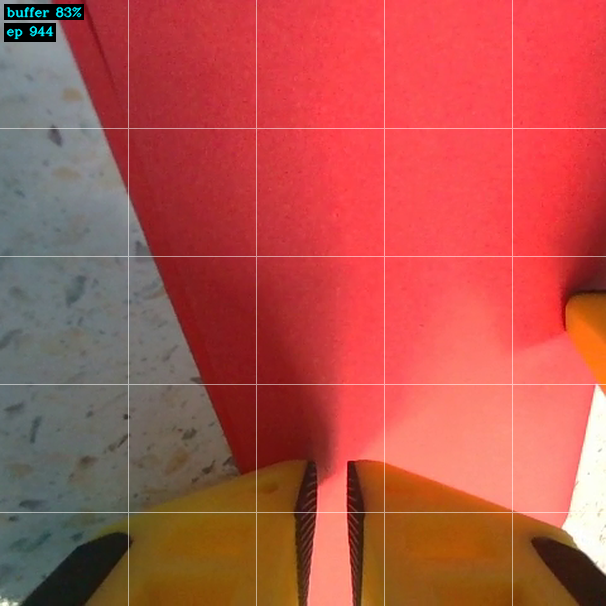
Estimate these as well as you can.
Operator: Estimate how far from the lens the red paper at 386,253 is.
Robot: 8.2 cm.
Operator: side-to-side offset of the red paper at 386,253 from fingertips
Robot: 0.9 cm right.
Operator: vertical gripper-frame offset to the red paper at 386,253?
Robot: 4.3 cm up.
